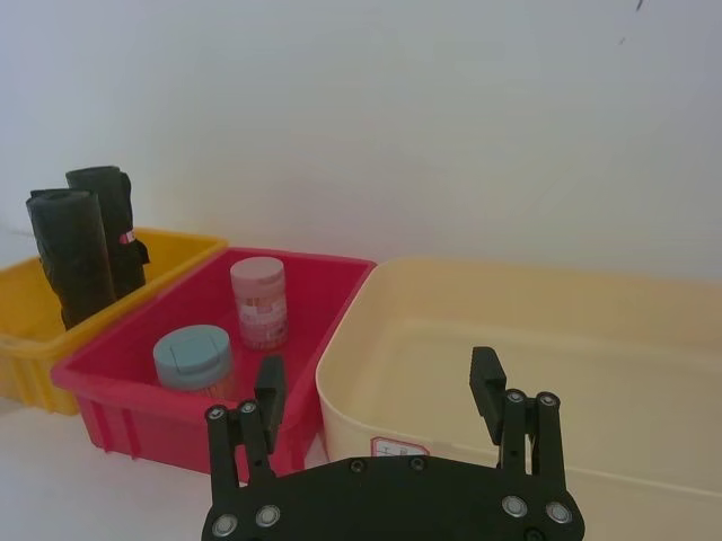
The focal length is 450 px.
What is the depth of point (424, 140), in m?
0.471
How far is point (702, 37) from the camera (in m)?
0.368
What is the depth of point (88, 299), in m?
0.371
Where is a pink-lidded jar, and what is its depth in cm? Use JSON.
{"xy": [256, 276], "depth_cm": 40.0}
